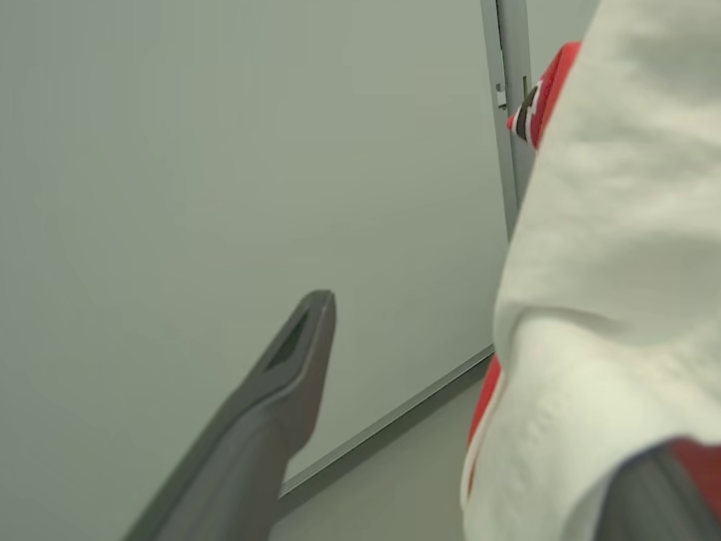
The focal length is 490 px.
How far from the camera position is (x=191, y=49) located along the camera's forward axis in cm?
52.6

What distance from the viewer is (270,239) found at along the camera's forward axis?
2.032ft

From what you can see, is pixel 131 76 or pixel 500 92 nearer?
pixel 131 76

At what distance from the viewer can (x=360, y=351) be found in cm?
72.9

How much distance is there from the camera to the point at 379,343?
2.431ft

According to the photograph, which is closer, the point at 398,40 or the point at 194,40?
the point at 194,40

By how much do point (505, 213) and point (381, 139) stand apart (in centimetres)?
26.2

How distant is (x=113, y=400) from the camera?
58.4 cm

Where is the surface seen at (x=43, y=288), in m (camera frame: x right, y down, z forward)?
(-0.322, 0.020, 0.523)

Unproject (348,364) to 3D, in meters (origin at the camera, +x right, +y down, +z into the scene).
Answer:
(-0.016, 0.142, 0.724)

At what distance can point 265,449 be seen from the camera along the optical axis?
0.079 metres

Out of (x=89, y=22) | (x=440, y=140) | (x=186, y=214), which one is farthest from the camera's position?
(x=440, y=140)

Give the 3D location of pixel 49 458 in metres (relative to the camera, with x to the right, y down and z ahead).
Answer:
(-0.356, 0.217, 0.566)

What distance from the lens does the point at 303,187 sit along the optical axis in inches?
24.52

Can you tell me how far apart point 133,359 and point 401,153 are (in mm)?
423

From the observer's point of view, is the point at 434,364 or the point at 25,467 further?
the point at 434,364

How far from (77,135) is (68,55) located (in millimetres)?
71

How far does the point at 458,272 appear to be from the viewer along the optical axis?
30.58 inches

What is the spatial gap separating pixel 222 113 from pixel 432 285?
382mm

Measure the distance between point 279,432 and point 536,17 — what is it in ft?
2.597

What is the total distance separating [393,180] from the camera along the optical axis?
67.9 centimetres

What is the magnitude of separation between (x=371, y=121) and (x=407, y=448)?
538mm

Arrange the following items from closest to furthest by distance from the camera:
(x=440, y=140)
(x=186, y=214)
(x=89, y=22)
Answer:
(x=89, y=22), (x=186, y=214), (x=440, y=140)
